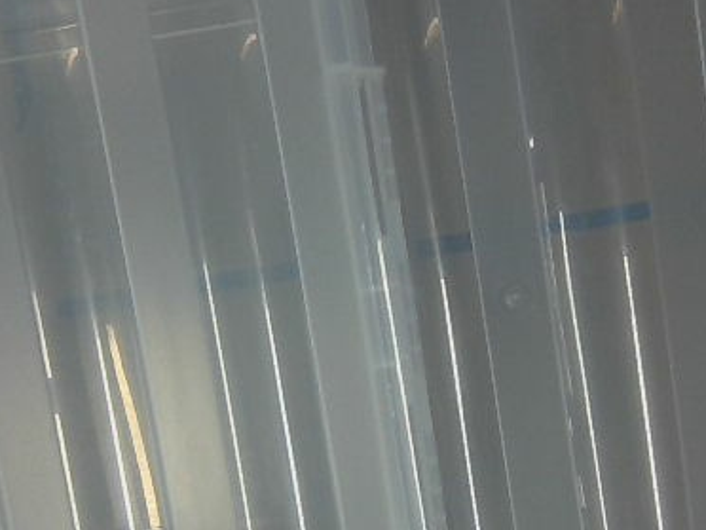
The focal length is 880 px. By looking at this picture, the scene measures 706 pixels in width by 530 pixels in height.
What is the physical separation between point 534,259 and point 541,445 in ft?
0.34

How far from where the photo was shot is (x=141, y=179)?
0.48m

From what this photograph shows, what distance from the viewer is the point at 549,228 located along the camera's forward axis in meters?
0.47

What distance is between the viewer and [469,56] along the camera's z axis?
474 millimetres

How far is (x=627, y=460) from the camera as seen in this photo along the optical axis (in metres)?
0.48

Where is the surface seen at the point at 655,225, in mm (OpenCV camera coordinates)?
(164, -22, 467)

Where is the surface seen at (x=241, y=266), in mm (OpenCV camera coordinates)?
(-59, 1, 482)

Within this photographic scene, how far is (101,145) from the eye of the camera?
486mm

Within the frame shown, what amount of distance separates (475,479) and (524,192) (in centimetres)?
16.2

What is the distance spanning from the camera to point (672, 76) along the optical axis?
46.1cm

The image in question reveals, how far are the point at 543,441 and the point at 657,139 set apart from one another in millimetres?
177

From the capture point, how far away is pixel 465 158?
1.568ft

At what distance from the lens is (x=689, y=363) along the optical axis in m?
0.47

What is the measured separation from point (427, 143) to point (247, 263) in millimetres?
117

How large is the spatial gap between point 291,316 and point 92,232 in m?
0.12

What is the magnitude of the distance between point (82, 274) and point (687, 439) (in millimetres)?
343

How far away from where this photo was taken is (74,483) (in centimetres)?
49.7

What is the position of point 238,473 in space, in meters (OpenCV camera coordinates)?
(-0.062, 0.114, 0.487)
